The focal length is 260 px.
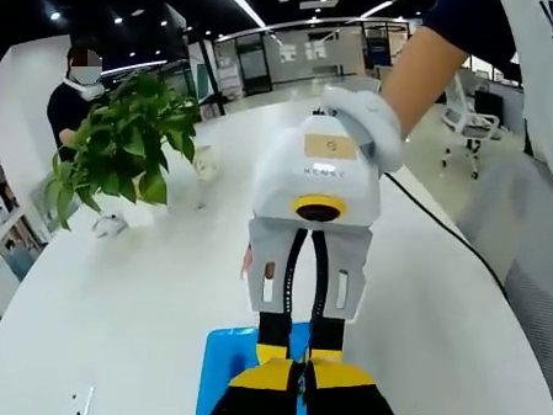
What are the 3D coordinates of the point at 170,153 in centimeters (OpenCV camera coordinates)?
(-48.3, -25.7, 110.5)

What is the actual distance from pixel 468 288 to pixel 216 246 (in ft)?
1.325

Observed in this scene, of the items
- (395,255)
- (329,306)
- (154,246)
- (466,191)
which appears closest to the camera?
(329,306)

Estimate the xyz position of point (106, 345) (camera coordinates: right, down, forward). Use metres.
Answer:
(-0.271, 0.198, 0.296)

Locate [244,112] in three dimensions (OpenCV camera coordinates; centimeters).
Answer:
(-20.7, -60.0, 155.7)

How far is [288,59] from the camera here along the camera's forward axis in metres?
5.441

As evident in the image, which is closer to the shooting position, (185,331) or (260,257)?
(260,257)

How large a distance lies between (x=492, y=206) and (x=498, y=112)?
375.8cm

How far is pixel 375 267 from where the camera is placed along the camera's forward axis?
32.9 cm

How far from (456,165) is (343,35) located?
4761mm

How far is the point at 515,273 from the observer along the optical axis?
24.6 cm

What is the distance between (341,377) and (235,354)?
0.210 metres

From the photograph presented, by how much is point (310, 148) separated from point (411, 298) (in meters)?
0.251

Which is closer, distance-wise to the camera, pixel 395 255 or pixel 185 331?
pixel 185 331

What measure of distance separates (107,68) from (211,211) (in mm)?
5347

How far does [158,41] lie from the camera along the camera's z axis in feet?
13.105

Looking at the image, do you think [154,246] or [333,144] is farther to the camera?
[154,246]

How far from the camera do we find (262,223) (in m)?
0.176

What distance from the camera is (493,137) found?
1.625 m

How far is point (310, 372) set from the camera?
0.307ft

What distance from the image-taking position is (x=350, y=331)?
0.257 metres

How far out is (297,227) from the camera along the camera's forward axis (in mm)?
173

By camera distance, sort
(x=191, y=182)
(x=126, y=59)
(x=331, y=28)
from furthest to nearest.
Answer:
(x=331, y=28), (x=126, y=59), (x=191, y=182)
